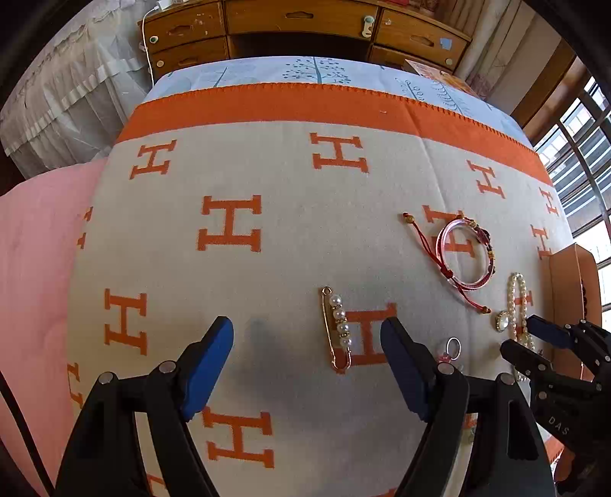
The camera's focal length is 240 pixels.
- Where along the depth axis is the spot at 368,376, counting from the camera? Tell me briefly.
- 13.2 cm, roughly.
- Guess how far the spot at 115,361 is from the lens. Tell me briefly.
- Somewhere near 12.2 cm.
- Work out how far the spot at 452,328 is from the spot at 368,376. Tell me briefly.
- Looks like 7.3 cm.
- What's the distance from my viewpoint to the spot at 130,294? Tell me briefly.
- Roughly 13.8 cm.
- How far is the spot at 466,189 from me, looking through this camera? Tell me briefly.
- About 18.3 cm from the camera.
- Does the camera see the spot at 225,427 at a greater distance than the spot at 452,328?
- No.
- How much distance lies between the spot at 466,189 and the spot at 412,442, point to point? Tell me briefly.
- Approximately 22.6 cm.
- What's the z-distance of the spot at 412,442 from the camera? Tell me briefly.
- 11.6 cm, roughly.
